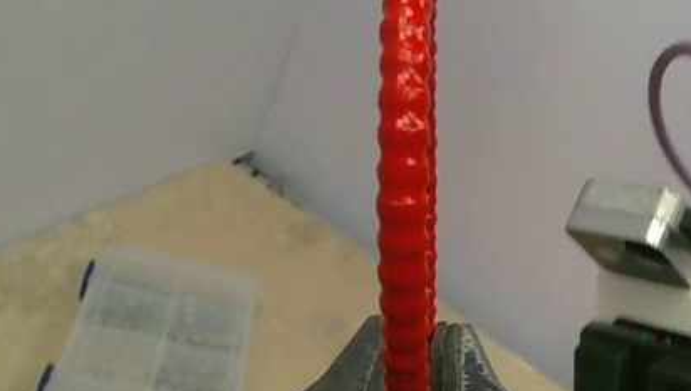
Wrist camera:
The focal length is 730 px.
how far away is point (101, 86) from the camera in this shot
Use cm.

Approx. 67.3 centimeters

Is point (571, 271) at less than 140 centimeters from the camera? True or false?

True

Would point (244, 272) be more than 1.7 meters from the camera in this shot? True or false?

False

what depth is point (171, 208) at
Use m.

Approx. 0.811 meters

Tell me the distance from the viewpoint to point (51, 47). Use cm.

Approx. 60.2 centimeters

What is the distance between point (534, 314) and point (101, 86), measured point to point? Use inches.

Approx. 20.3 inches

